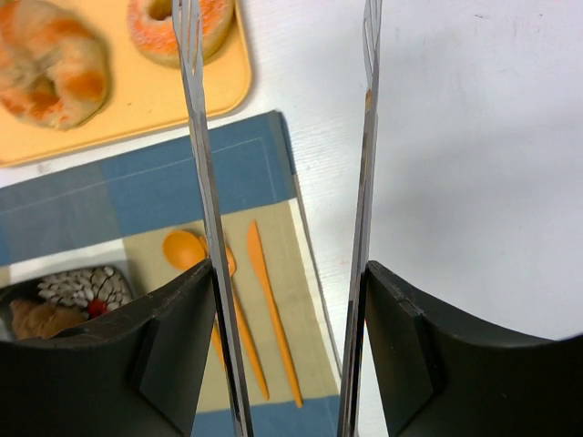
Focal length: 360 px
Which is farther from the spot the photo was taken from, the spot at <395, 336> or the spot at <396, 181>?
A) the spot at <396, 181>
B) the spot at <395, 336>
A
How far does the spot at <142, 87> lie from the point of view of this shot?
A) 34.0 cm
B) 22.6 cm
A
So how far away from us is the spot at <97, 54> in this picture?
A) 64.7 cm
B) 32.5 cm
B
What's the distance to the spot at <578, 167> from the camera position?
A) 56.8 cm
B) 29.3 cm
B
Work out how far the spot at <115, 236> is from the camera's viewpoint.
A) 57.1 cm
B) 23.0 cm
C) 36.3 cm
C
What distance separates the spot at <186, 190> from the camera?
A) 34.6 cm
B) 15.8 cm
C) 75.3 cm
A
Measure the straight-line distance from the spot at <115, 236> to the spot at <396, 181>.
A) 28.0 cm
B) 49.0 cm
C) 85.7 cm
A
